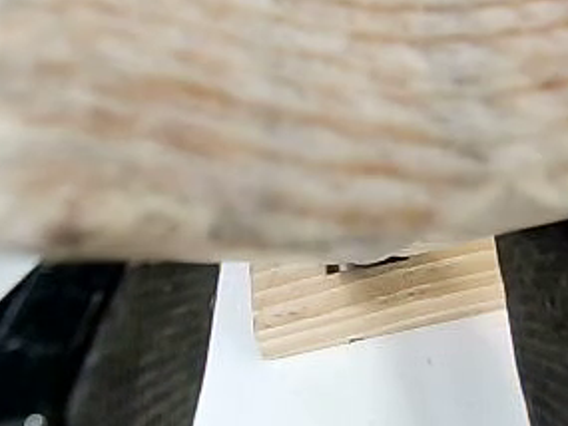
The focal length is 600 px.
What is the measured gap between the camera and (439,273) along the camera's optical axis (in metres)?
0.263

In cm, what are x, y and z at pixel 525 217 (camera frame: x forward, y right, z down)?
(6.2, 2.5, 0.1)

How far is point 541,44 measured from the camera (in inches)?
2.41

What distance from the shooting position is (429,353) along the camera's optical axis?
264 mm

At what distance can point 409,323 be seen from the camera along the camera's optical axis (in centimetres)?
26.8

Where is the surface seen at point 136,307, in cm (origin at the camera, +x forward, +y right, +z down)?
(6.6, -1.5, 0.9)

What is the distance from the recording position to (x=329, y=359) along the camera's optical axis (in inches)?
10.66

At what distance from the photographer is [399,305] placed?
0.861ft

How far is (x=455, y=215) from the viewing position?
61mm

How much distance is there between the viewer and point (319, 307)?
266 millimetres

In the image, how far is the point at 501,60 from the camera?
0.201ft

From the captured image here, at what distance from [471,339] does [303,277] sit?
7.7 cm

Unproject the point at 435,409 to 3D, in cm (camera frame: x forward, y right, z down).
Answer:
(25.2, 6.2, 7.9)
